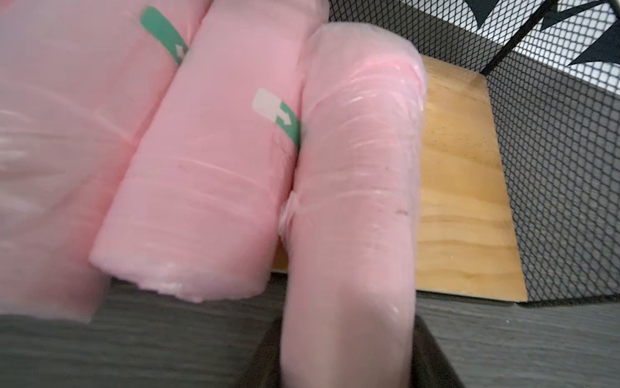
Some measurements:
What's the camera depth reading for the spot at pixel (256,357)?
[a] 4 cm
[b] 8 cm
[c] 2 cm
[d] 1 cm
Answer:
b
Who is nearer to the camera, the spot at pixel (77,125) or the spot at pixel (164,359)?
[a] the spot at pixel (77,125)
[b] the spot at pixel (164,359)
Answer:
a
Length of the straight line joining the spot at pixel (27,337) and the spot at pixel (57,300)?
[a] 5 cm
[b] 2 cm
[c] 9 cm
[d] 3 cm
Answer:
a
